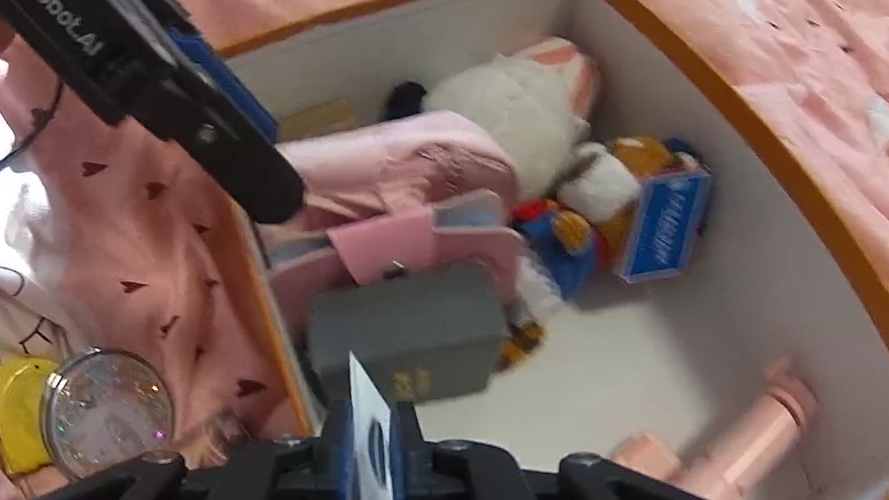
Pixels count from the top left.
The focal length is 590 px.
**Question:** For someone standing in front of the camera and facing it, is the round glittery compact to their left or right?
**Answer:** right

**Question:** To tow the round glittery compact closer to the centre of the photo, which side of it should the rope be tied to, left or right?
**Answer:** right

